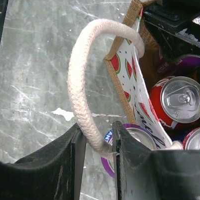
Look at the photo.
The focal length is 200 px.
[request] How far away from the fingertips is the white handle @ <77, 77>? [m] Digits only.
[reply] 0.049
